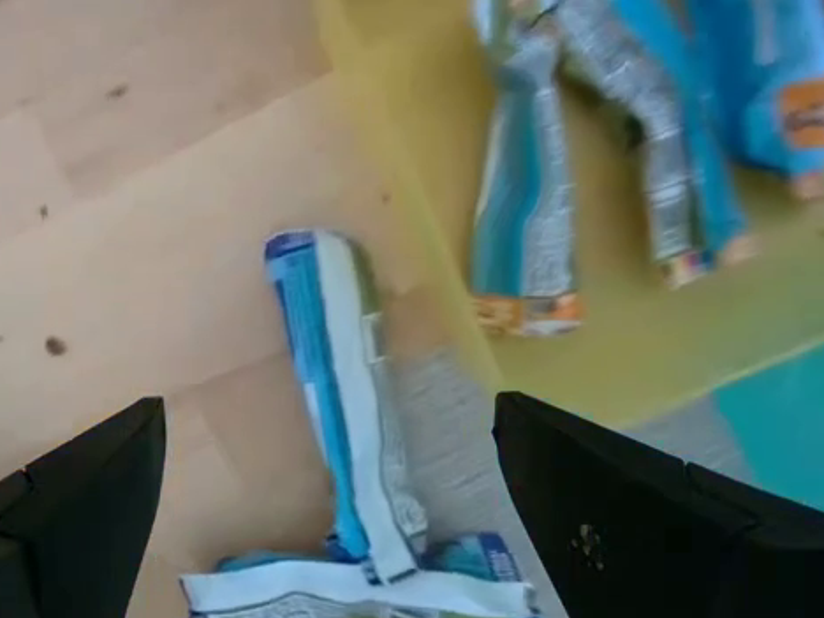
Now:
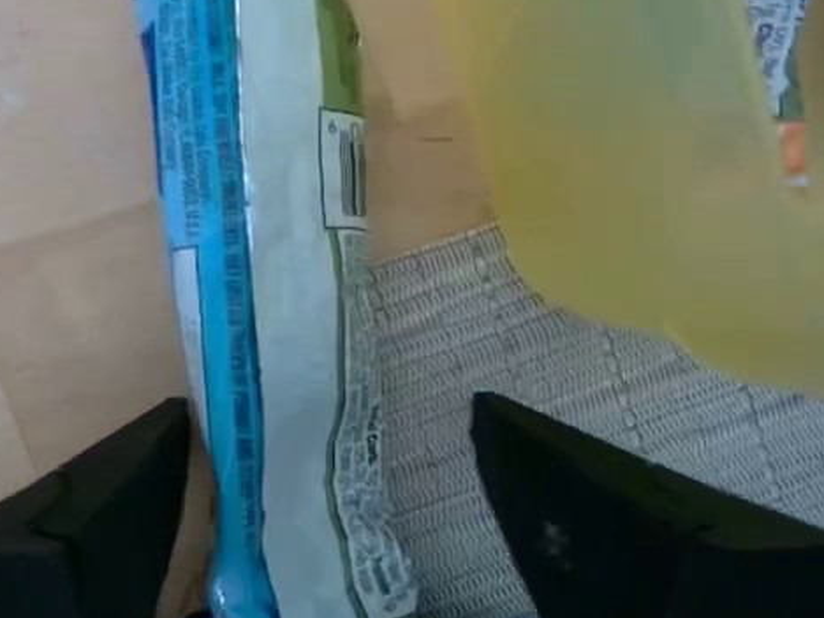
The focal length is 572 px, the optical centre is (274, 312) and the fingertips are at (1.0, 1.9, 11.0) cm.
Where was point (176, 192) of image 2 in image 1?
[301, 358]
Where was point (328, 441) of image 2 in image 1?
[379, 458]
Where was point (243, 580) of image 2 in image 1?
[349, 520]
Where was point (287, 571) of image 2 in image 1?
[367, 515]
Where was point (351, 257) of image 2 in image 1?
[380, 375]
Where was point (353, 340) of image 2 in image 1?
[387, 410]
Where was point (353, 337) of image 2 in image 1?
[386, 408]
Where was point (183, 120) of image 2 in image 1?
[301, 325]
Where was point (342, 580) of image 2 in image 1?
[391, 518]
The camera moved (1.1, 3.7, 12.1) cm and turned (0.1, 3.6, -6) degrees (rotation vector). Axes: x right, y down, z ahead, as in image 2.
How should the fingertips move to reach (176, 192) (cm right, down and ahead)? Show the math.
Same point in image 1: (301, 358)
Lens distortion: small
Corrected for the turn = (301, 358) rotated by (-0.1, -3.6, 6) degrees = (260, 360)
Shift in y = 360 - 192 = 168 px
Pixels from centre = 360 - 312 = 48 px
Depth = (focal length × move down - pixels from centre × move ahead) / shift = (572 × 3.7 - 48 × 12.1) / 168 = (2116.4 - 580.8) / 168 = 1535.6 / 168 = 9.1 cm
Right of the camera = (x - centre x) × depth / focal length = (176 - 274) × 9.1 / 572 = -1.6 cm
Down from the camera = (y - centre y) × depth / focal length = (192 - 312) × 9.1 / 572 = -1.9 cm
From the fingertips = (right, down, depth) - fingertips = (-1.6, -1.9, 9.1) - (1.0, 1.9, 11.0) = (-2.6, -3.8, -1.9) cm
Between the fingers? no
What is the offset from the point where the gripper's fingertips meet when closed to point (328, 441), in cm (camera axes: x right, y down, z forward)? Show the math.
Same point in image 1: (379, 458)
Lens distortion: small, but the shift is too small to rely on once the turn is undone
Depth ≈ 9.4 cm
Right of the camera = (x - centre x) × depth / focal length = (328 - 274) × 9.4 / 572 = 0.9 cm
Down from the camera = (y - centre y) × depth / focal length = (441 - 312) × 9.4 / 572 = 2.1 cm
From the fingertips = (right, down, depth) - fingertips = (0.9, 2.1, 9.4) - (1.0, 1.9, 11.0) = (-0.1, 0.2, -1.6) cm
Between the fingers? yes
